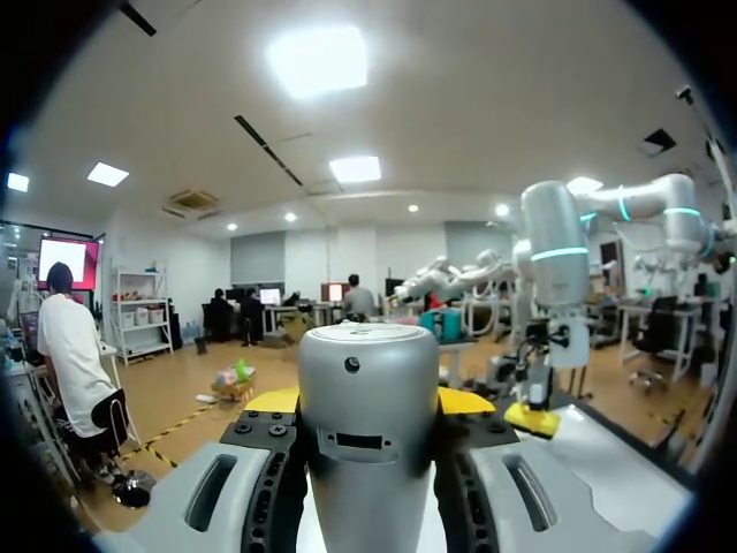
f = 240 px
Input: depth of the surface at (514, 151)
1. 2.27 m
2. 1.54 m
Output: 1
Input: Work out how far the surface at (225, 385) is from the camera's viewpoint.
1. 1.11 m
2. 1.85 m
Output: 2
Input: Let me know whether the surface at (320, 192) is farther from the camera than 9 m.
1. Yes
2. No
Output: 2
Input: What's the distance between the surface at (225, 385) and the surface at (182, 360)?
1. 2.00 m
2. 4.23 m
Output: 1
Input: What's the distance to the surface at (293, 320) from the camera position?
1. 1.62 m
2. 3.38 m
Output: 2
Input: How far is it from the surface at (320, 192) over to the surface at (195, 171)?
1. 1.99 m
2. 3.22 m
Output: 1
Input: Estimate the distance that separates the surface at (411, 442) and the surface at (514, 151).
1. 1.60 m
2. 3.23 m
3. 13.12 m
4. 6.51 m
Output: 2
